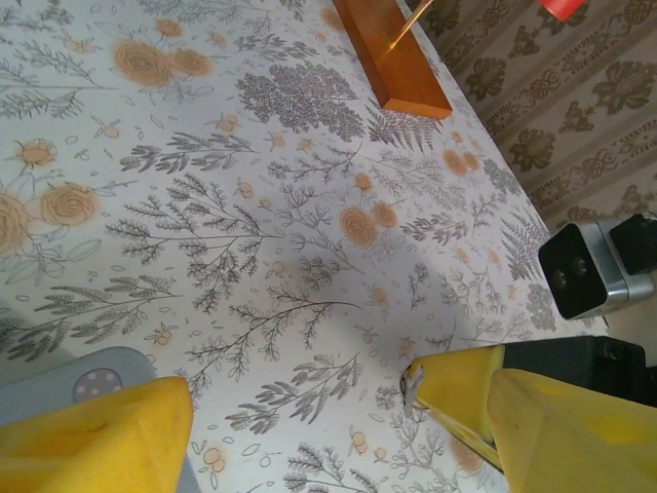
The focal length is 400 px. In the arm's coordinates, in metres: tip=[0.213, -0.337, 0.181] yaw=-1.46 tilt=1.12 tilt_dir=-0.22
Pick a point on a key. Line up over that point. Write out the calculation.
Key: at (410, 382)
Going straight down, the gripper lands at: (168, 454)
Error right in the picture ≈ 0.063 m
Error up in the picture ≈ 0.019 m
Picture right, in the arm's axes = (cos(yaw), sin(yaw)) = (cos(-1.46), sin(-1.46)) = (0.111, -0.994)
Picture up, in the arm's axes = (-sin(yaw), cos(yaw)) = (0.994, 0.111)
Move = error right * picture right + error up * picture up = 0.063 * (0.111, -0.994) + 0.019 * (0.994, 0.111) = (0.026, -0.061) m
Target = tip + move = (0.213, -0.337) + (0.026, -0.061) = (0.239, -0.398) m
Length of the move = sqrt(0.026^2 + (-0.061)^2) = 0.066 m
Lined up already (within 0.02 m)? 0.066 >= 0.02, so no
